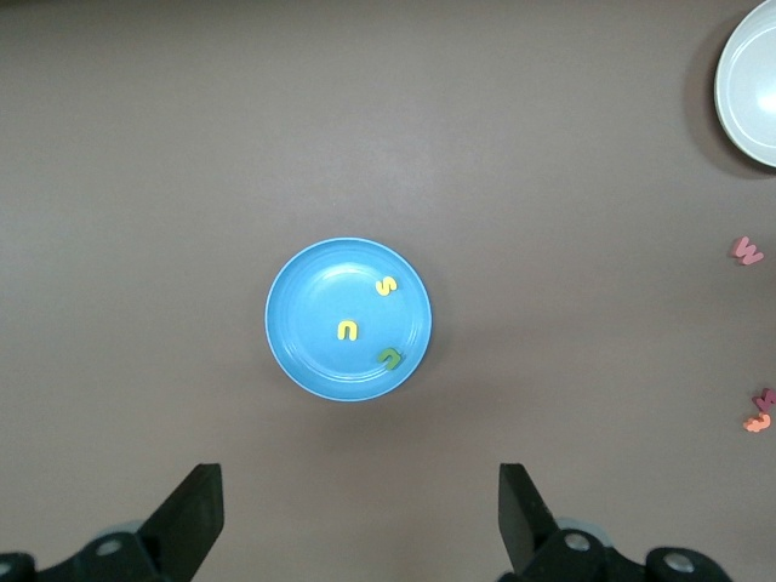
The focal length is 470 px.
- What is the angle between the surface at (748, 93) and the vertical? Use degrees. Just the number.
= 89
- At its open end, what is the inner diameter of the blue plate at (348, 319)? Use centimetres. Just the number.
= 19
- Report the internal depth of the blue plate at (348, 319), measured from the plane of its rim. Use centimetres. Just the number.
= 2
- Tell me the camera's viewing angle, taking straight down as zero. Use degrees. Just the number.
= 5
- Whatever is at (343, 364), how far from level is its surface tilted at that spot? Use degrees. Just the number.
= 5
